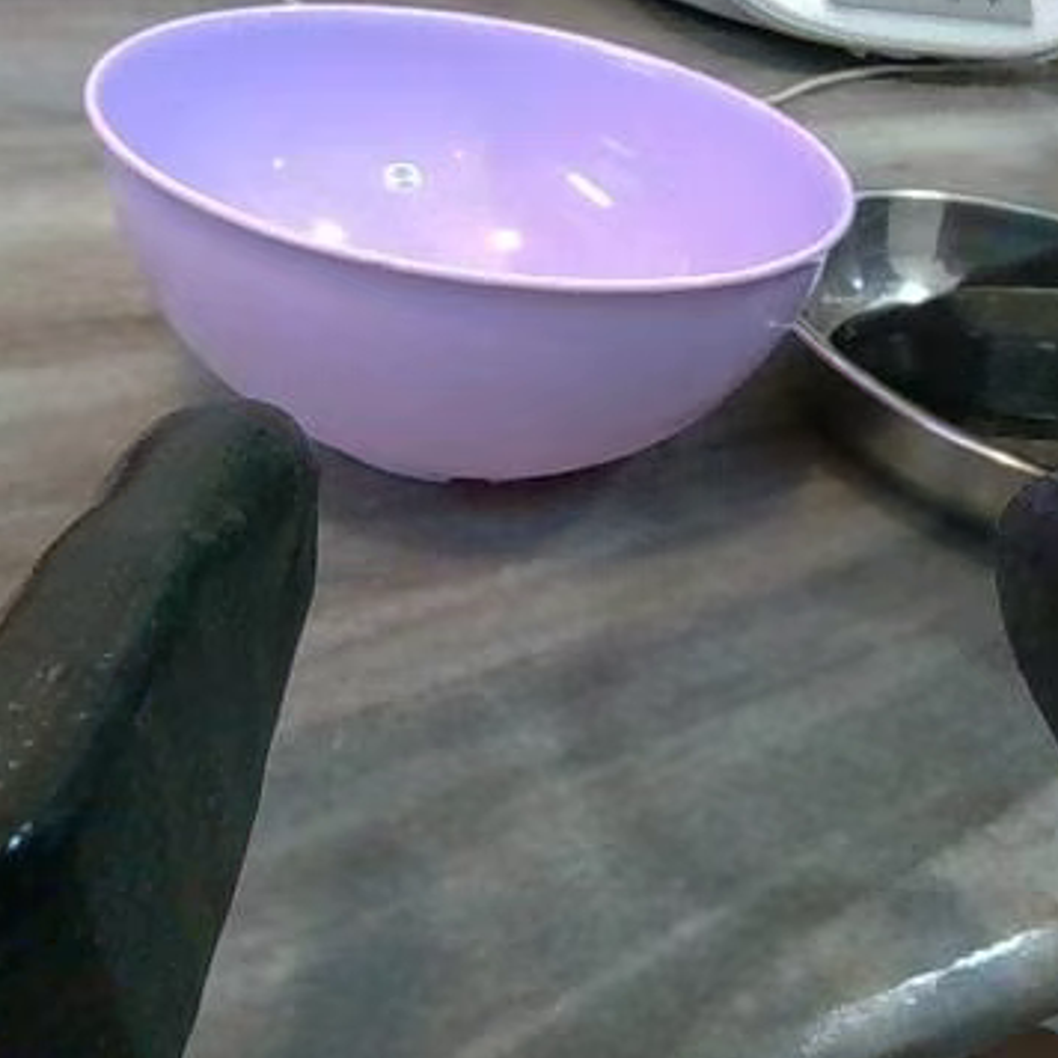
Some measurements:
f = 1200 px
The breadth of the bowl at (x=465, y=224) is about 115 millimetres.
